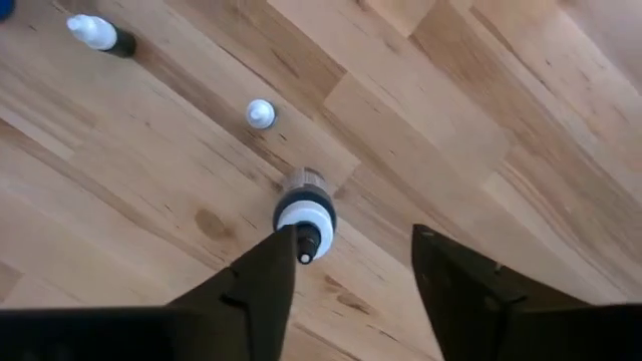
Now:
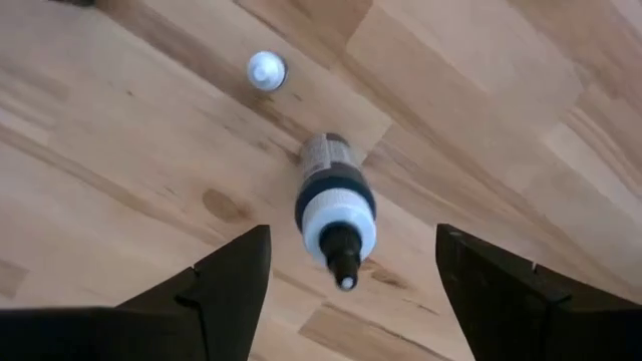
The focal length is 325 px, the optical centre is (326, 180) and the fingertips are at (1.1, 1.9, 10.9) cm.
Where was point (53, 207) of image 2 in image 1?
[62, 215]
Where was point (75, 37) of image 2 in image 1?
[111, 78]
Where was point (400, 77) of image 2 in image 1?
[367, 128]
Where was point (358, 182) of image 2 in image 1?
[324, 198]
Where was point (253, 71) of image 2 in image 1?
[250, 112]
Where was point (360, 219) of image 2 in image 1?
[323, 219]
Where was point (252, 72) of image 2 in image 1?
[249, 113]
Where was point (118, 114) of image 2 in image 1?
[134, 140]
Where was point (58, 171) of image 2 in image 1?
[73, 185]
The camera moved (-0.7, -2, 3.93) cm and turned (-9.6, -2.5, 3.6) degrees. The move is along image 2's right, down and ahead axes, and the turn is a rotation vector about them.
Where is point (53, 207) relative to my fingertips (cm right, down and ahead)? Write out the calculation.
Match in image 1: (62, 215)
Lens distortion: small
Without the rotation = (62, 215) rotated by (9.6, 2.5, -3.6) degrees = (88, 176)
Parallax in x = 88 - 53 = 35 px
Pixels from centre = 88 - 326 = -238 px
Depth = (focal length × move right - pixels from centre × move ahead) / parallax = (325 × (-0.7) - (-238) × 3.93) / 35 = (-227.5 - (-935.34)) / 35 = 707.84 / 35 = 20.2 cm
Right of the camera ≈ -17.2 cm
Down from the camera ≈ 1.7 cm
Offset = (right, down, depth) - fingertips = (-17.2, 1.7, 20.2) - (1.1, 1.9, 10.9) = (-18.3, -0.2, 9.3) cm
Is that point where the fingertips would close? no
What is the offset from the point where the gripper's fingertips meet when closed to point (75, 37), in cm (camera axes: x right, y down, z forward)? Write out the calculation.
Match in image 1: (111, 78)
Lens distortion: small
Without the rotation = (111, 78) rotated by (9.6, 2.5, -3.6) degrees = (110, 33)
Parallax in x = 110 - 75 = 35 px
Pixels from centre = 110 - 326 = -216 px
Depth = (focal length × move right - pixels from centre × move ahead) / parallax = (325 × (-0.7) - (-216) × 3.93) / 35 = (-227.5 - (-848.88)) / 35 = 621.38 / 35 = 17.8 cm
Right of the camera ≈ -13.9 cm
Down from the camera ≈ -8.0 cm
Offset = (right, down, depth) - fingertips = (-13.9, -8.0, 17.8) - (1.1, 1.9, 10.9) = (-15.0, -9.9, 6.9) cm
Is that point where the fingertips would close? no
